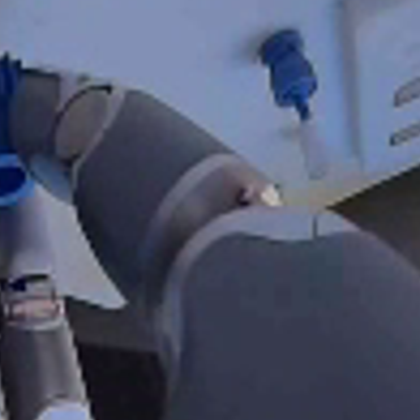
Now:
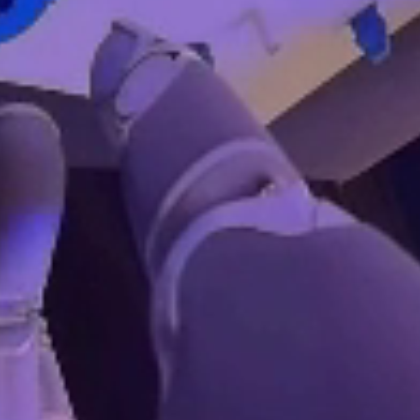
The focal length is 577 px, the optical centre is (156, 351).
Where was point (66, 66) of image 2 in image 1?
out of view
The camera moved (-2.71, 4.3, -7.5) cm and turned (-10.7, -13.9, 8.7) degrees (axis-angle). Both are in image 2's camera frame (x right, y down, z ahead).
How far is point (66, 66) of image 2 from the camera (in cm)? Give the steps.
Match in image 1: out of view, so can't triangulate
Depth by eye ≈ 23.7 cm
